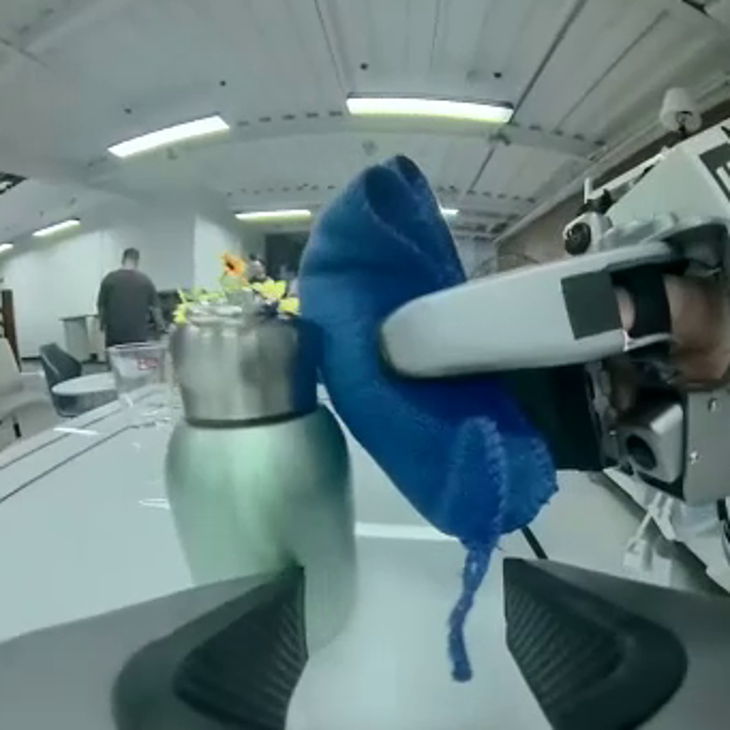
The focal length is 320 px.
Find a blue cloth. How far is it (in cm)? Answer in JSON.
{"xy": [454, 448], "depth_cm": 11.8}
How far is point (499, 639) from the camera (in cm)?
12.8
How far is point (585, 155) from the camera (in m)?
2.457
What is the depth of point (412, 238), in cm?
11.1
